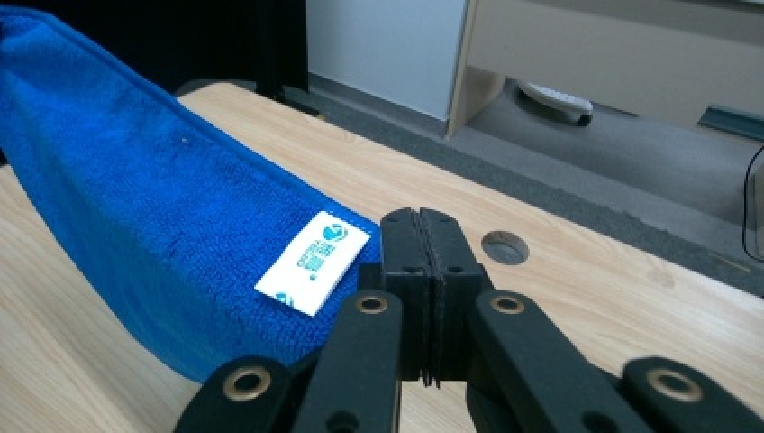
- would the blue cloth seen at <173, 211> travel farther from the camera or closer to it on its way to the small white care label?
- closer
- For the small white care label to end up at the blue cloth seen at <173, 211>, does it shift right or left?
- left
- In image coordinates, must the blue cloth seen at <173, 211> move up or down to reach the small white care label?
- down
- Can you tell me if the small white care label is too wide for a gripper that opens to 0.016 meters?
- yes
